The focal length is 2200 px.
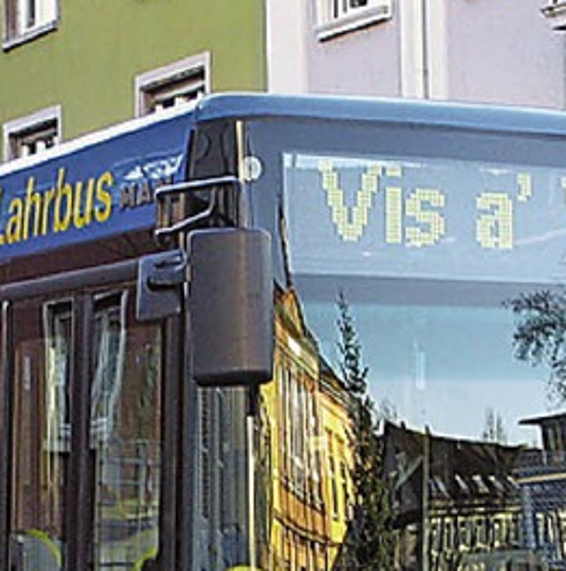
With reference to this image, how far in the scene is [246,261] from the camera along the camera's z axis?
224 inches

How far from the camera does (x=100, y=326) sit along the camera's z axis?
680 cm

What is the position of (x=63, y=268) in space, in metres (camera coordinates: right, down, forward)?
(-0.71, -0.06, 7.12)

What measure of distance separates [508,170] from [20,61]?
1087 inches

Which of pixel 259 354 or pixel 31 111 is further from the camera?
pixel 31 111

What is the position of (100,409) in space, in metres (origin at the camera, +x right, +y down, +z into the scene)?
(-0.56, 0.38, 6.74)

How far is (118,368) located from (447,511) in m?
1.19

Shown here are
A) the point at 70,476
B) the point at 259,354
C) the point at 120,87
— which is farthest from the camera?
the point at 120,87

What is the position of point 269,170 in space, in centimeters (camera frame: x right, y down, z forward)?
(-4, -31, 596)

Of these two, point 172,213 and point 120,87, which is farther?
point 120,87

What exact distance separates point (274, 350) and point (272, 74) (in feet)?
68.6

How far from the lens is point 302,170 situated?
6007 mm

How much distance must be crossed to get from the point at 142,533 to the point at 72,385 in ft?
2.70

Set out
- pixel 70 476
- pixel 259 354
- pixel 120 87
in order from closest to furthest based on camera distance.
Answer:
pixel 259 354 → pixel 70 476 → pixel 120 87

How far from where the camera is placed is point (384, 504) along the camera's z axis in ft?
19.5

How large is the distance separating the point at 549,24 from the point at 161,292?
16.0m

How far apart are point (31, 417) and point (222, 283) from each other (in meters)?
1.78

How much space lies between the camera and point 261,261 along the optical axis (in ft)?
18.8

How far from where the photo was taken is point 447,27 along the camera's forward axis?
2342cm

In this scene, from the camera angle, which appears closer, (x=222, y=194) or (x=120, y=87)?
(x=222, y=194)

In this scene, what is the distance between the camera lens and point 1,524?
7483 millimetres

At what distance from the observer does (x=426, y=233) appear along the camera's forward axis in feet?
20.1

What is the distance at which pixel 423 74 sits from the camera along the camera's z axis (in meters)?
23.7
